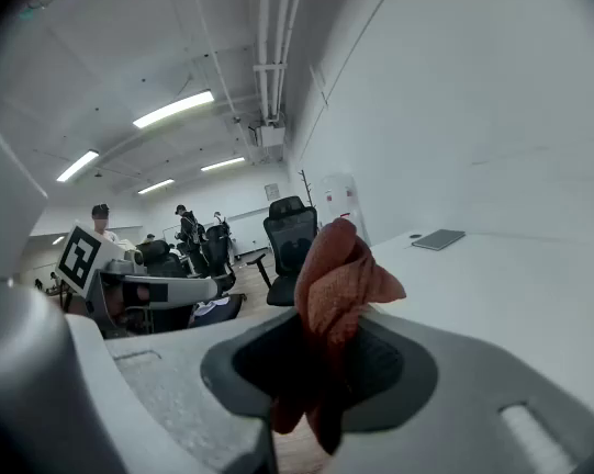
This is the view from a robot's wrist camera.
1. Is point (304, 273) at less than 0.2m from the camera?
yes
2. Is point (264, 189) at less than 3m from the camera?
no
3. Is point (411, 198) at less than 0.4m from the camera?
no
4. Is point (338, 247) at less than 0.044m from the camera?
no
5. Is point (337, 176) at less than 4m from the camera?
yes
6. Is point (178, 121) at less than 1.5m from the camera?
no
